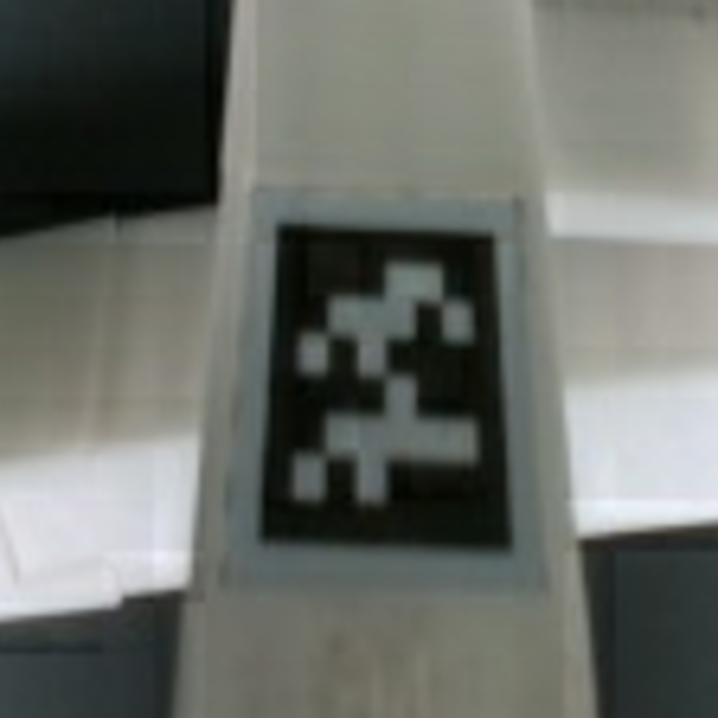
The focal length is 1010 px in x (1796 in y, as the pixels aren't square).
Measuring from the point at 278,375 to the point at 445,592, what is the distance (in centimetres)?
1.7

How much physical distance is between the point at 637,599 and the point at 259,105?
0.465ft

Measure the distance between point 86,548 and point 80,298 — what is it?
22 mm

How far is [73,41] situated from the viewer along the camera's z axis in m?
0.157

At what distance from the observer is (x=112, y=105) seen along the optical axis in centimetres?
16.2

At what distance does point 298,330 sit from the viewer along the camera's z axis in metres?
0.084

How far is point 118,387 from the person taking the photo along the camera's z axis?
6.10 inches

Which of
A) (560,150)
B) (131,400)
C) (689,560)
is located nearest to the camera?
(560,150)

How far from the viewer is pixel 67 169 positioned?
0.167 m

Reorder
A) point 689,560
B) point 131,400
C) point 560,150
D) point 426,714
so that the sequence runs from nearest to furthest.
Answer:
1. point 426,714
2. point 560,150
3. point 131,400
4. point 689,560

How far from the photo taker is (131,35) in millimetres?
157

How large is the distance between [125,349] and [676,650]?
4.98 inches

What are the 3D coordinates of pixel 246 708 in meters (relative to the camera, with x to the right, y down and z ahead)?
(-0.008, 0.014, 0.071)

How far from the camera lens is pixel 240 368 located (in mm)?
82

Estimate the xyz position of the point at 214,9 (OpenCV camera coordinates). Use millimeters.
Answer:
(-22, -30, 154)

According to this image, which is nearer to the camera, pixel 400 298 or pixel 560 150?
pixel 400 298

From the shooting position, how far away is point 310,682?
72mm

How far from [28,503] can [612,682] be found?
0.129m

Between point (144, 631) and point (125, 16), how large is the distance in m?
0.086

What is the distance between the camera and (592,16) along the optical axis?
0.485 ft

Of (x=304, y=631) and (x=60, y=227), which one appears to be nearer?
(x=304, y=631)

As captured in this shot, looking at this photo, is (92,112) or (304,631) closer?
(304,631)

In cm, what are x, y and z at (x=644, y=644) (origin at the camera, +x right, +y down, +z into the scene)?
(6.2, 3.5, 21.7)
